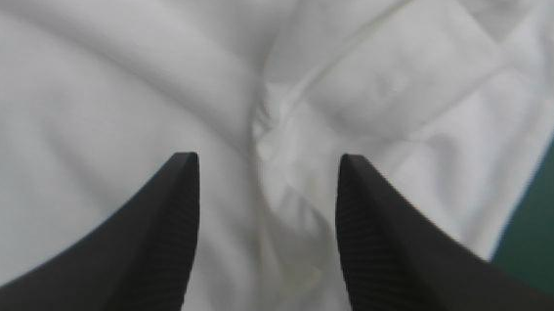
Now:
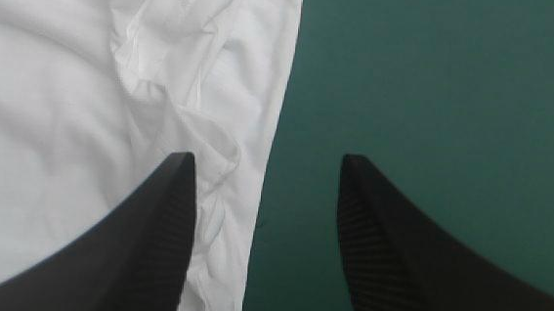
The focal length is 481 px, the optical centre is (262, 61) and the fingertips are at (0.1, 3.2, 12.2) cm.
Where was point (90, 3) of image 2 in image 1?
[233, 49]
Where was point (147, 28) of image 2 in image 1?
[311, 107]
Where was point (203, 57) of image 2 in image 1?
[393, 169]
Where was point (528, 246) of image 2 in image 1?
out of view
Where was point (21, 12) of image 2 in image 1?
[134, 50]
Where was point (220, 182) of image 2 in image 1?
out of view
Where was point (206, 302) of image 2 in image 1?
out of view
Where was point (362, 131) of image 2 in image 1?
out of view
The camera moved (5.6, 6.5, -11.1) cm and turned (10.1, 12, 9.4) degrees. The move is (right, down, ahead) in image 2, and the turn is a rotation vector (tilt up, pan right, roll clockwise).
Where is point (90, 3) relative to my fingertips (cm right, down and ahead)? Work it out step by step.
Same point in image 1: (233, 49)
Lens distortion: small
Without the rotation = (233, 49) rotated by (-10.1, -12, -9.4) degrees = (134, 149)
Disparity in y = 149 - 3 = 146 px
Pixels from centre = 149 - 61 = 88 px
Depth = (focal length × move down - pixels from centre × move ahead) / disparity = (481 × 6.5 - 88 × (-11.1)) / 146 = (3126.5 - (-976.8)) / 146 = 4103.3 / 146 = 28.1 cm
Right of the camera = (x - centre x) × depth / focal length = (90 - 262) × 28.1 / 481 = -10.0 cm
Down from the camera = (y - centre y) × depth / focal length = (3 - 61) × 28.1 / 481 = -3.4 cm
From the fingertips = (right, down, depth) - fingertips = (-10.0, -3.4, 28.1) - (0.1, 3.2, 12.2) = (-10.1, -6.6, 15.9) cm
Between the fingers? no
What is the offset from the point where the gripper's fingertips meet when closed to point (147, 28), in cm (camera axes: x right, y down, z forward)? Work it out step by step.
Same point in image 1: (311, 107)
Lens distortion: small
Without the rotation = (311, 107) rotated by (-10.1, -12, -9.4) degrees = (224, 194)
Disparity in y = 194 - 28 = 166 px
Pixels from centre = 194 - 61 = 133 px
Depth = (focal length × move down - pixels from centre × move ahead) / disparity = (481 × 6.5 - 133 × (-11.1)) / 166 = (3126.5 - (-1476.3)) / 166 = 4602.8 / 166 = 27.7 cm
Right of the camera = (x - centre x) × depth / focal length = (147 - 262) × 27.7 / 481 = -6.6 cm
Down from the camera = (y - centre y) × depth / focal length = (28 - 61) × 27.7 / 481 = -1.9 cm
From the fingertips = (right, down, depth) - fingertips = (-6.6, -1.9, 27.7) - (0.1, 3.2, 12.2) = (-6.7, -5.1, 15.5) cm
Between the fingers? no
